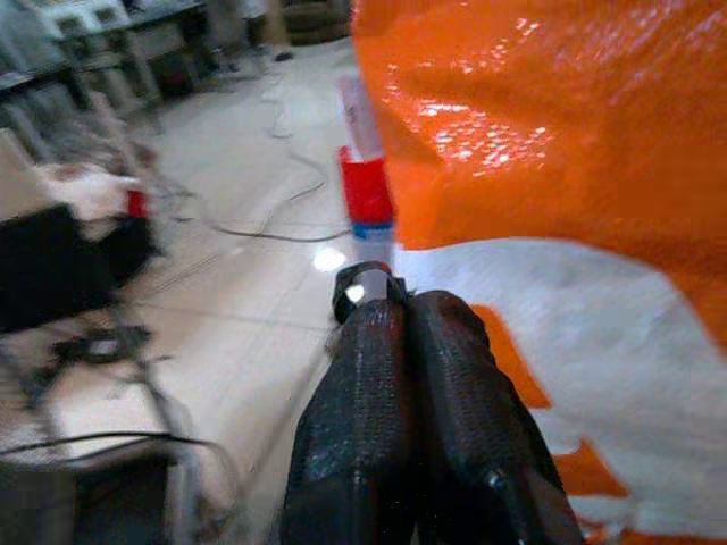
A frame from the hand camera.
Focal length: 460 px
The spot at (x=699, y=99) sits 14.6 centimetres from the camera.
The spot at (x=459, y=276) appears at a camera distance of 22.4 centimetres.
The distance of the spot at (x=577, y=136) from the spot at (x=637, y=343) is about 9.0 centimetres.
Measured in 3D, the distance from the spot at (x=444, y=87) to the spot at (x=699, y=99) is 9.2 centimetres.
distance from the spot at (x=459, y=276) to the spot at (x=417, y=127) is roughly 7.4 centimetres
